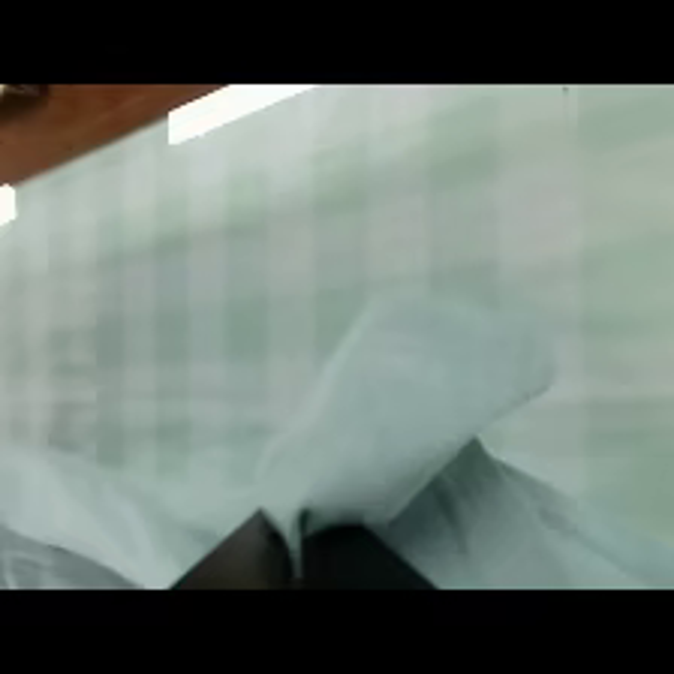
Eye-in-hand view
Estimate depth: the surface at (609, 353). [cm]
29.7

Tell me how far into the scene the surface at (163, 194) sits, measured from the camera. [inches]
20.1

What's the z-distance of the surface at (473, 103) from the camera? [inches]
13.5

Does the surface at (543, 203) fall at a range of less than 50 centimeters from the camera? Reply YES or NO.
YES

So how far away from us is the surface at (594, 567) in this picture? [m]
0.299

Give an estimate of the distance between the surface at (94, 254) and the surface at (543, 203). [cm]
37.8

